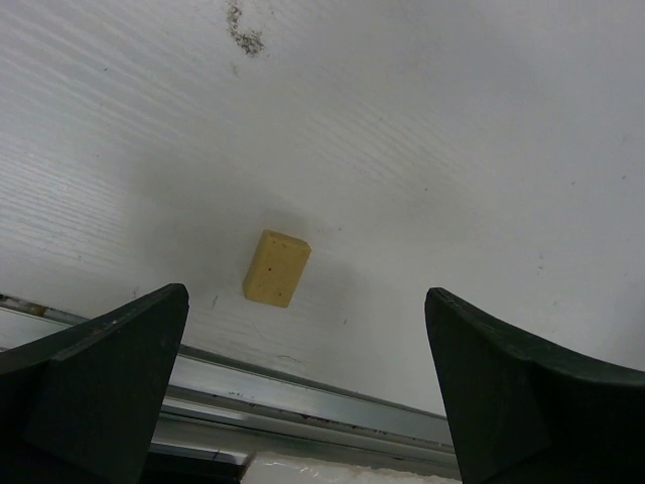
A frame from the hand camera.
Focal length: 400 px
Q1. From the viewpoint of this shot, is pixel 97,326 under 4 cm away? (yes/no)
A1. No

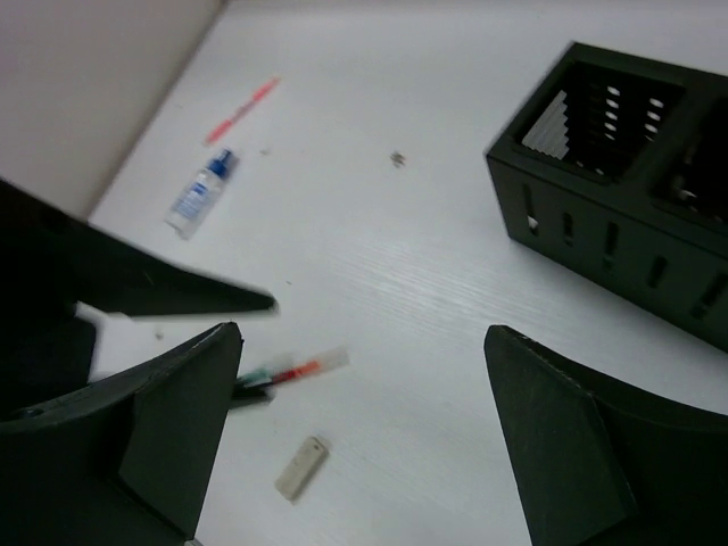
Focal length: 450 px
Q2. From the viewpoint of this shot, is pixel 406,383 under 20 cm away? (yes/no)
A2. No

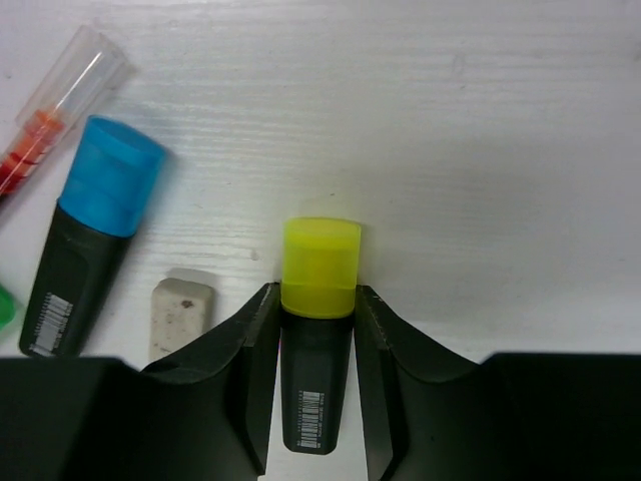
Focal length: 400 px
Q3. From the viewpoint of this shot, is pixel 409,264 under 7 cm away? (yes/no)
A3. No

